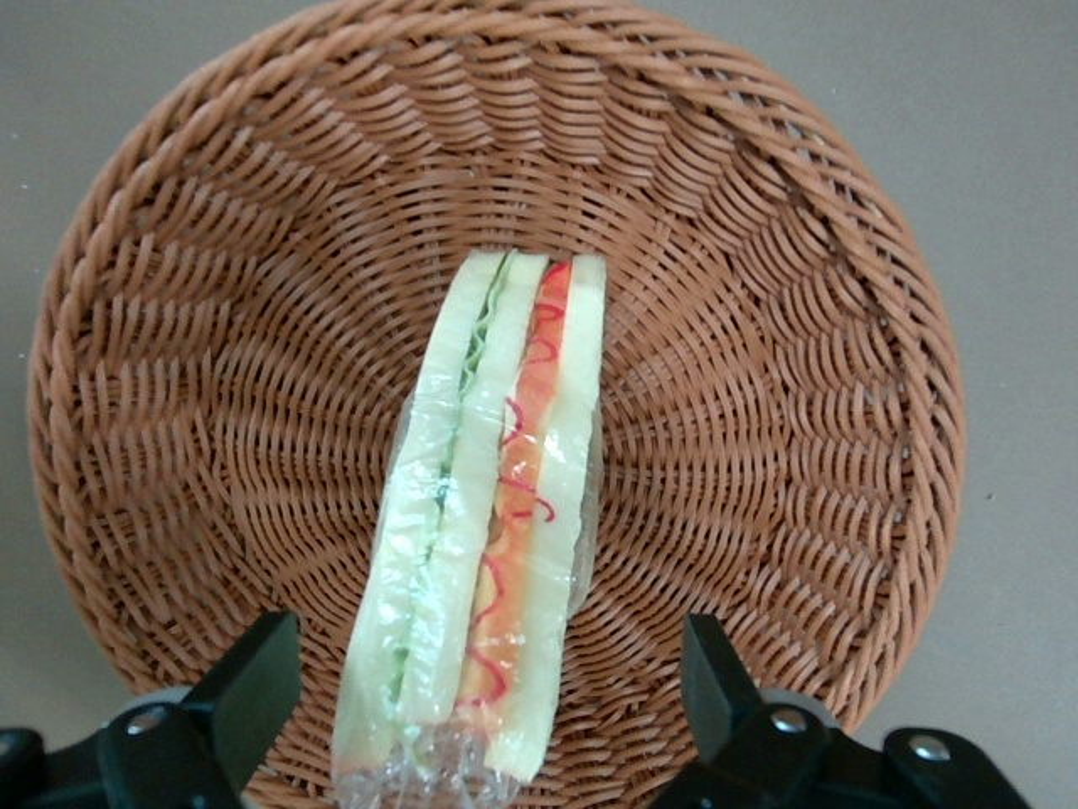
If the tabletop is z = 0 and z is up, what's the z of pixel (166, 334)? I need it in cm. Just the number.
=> 3.0
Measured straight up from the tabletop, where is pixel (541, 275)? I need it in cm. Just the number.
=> 5.5
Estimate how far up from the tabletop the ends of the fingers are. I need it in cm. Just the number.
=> 10.2
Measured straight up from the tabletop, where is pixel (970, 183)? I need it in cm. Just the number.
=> 0.0
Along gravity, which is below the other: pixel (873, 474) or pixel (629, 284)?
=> pixel (629, 284)
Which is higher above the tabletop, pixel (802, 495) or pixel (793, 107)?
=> pixel (793, 107)
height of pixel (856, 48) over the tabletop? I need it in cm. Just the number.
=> 0.0
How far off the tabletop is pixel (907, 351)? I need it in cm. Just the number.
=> 6.0
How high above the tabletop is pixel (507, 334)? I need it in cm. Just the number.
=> 7.2
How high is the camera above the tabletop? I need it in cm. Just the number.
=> 24.8
